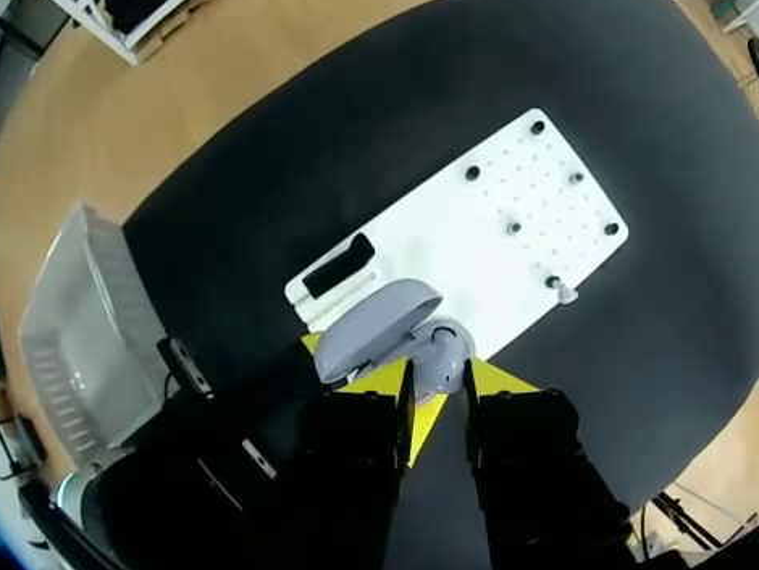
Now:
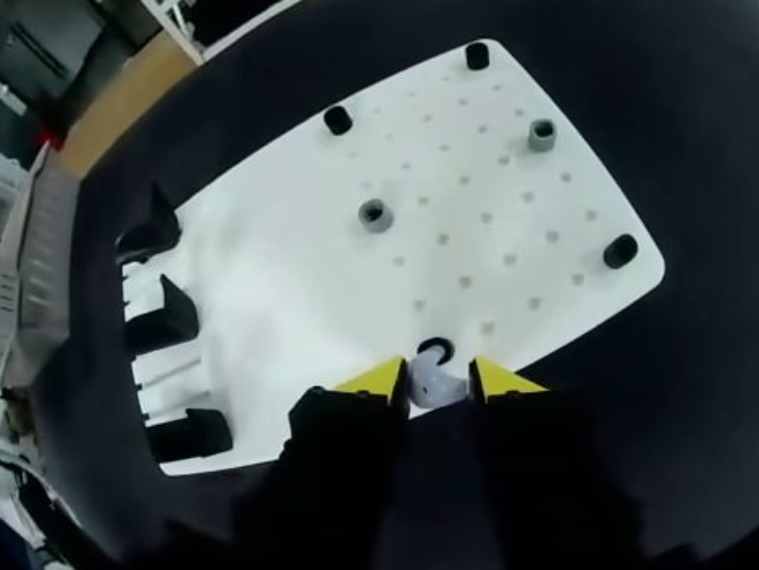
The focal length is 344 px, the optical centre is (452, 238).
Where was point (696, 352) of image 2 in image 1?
[644, 266]
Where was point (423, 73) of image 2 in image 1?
[507, 136]
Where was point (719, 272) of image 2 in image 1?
[651, 230]
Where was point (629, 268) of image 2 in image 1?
[614, 235]
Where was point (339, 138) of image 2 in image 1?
[473, 183]
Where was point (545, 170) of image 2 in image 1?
[577, 194]
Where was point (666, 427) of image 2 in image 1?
[636, 298]
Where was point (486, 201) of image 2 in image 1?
[557, 213]
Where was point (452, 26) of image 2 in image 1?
[507, 91]
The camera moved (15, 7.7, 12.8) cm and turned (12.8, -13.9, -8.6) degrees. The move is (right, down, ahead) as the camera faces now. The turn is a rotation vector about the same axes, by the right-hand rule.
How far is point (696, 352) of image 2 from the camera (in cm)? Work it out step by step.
In image 1: (644, 266)
Lens distortion: too large to triangulate
Depth ≈ 11.5 cm
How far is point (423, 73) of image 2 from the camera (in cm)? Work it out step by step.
In image 1: (507, 136)
Lens distortion: too large to triangulate
Depth ≈ 17.1 cm
